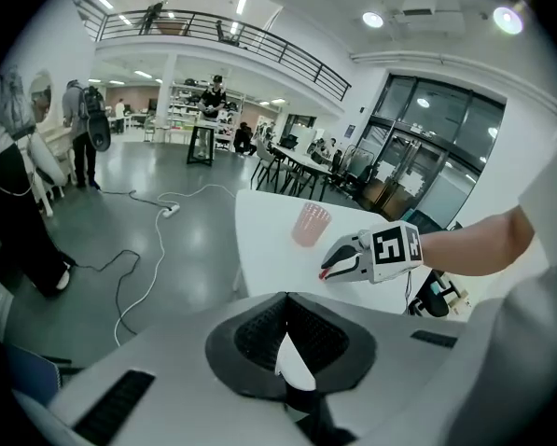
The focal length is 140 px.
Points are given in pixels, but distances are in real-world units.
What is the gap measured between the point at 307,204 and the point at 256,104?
20.853ft

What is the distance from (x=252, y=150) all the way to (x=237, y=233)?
449.8cm

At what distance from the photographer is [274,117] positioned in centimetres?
514.1

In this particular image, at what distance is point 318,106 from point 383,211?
4.134 meters

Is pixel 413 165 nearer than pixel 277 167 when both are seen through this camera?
No

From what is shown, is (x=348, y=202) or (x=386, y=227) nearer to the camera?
(x=386, y=227)

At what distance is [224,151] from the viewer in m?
3.792

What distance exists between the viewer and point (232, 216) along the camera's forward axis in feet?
5.306

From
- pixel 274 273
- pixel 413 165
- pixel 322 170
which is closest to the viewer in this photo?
pixel 274 273

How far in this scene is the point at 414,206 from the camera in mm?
2594

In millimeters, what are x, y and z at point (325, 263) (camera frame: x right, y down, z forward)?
(113, 99, 324)

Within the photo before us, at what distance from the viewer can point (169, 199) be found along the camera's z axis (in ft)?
4.784

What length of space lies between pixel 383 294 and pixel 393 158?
4.362 metres

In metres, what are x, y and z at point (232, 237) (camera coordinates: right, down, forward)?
(-0.453, 0.143, 1.365)

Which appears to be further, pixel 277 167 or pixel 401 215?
pixel 401 215

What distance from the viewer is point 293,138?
352.9 centimetres

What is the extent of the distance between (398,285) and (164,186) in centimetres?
244.8

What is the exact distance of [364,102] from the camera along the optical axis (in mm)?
3169

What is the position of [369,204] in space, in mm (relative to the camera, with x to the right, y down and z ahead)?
(2658, -539, 3638)

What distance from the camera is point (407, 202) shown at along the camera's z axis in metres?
2.760

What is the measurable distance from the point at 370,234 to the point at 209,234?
1.352 m

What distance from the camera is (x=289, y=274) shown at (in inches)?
11.89

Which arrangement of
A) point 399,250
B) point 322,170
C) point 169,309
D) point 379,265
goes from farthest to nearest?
point 322,170, point 169,309, point 379,265, point 399,250
